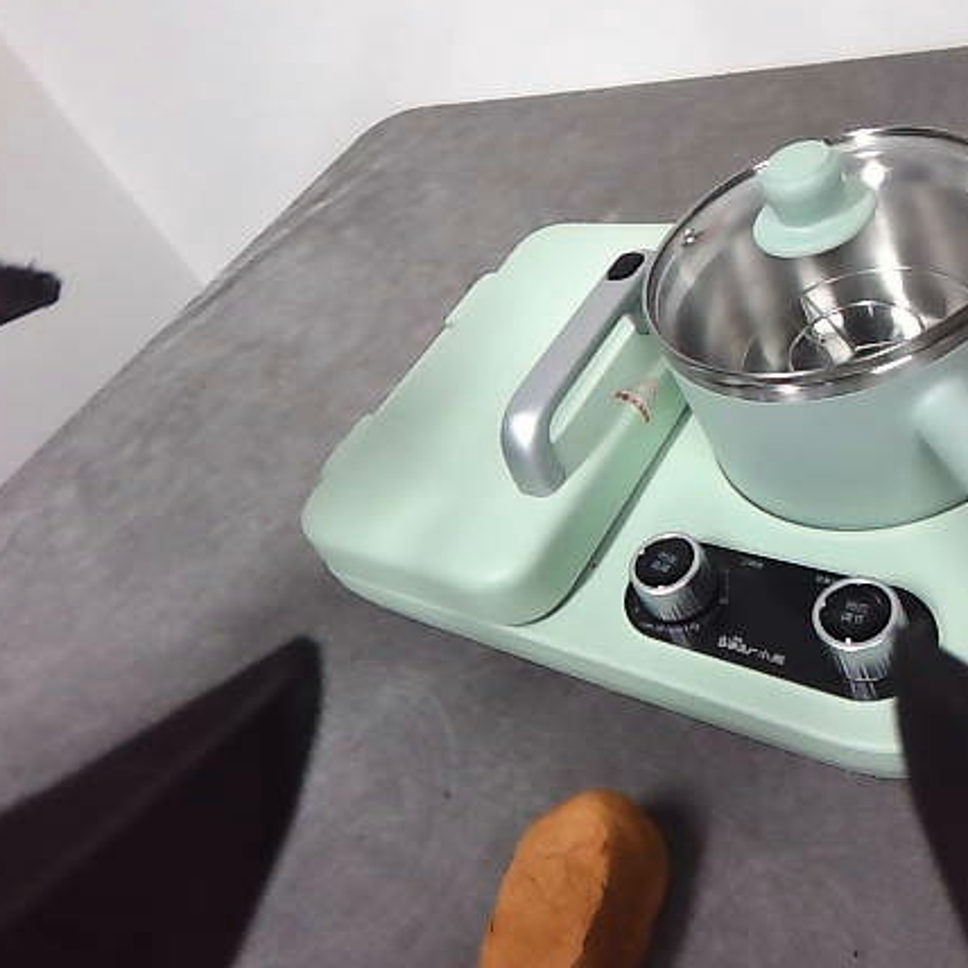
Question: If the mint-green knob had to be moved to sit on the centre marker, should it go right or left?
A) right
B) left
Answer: B)

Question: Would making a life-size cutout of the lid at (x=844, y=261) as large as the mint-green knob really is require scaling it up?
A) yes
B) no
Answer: B)

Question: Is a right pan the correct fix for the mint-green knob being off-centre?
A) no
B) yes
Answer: B)

